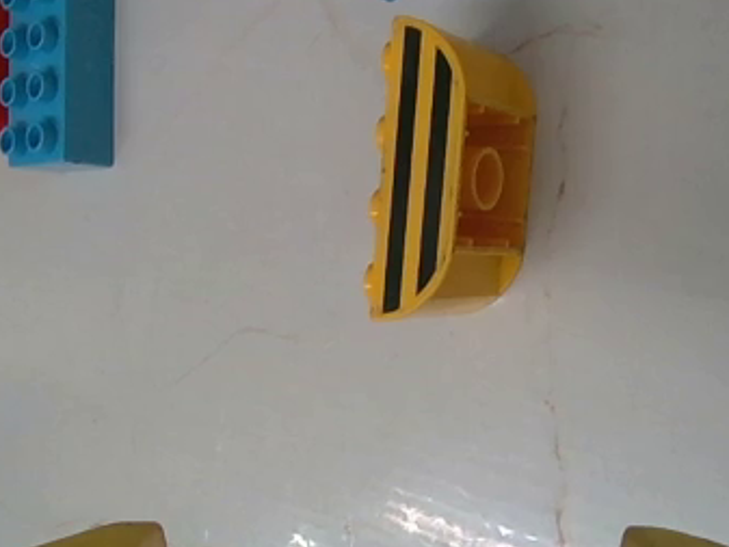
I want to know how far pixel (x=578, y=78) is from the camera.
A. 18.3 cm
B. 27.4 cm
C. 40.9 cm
A
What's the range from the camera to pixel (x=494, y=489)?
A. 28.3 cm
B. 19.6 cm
B
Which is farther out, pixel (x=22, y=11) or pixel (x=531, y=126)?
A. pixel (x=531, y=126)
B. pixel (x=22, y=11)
B
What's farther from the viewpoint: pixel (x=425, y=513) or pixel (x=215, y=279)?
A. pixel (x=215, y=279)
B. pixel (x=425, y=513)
A
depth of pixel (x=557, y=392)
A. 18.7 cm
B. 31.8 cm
A
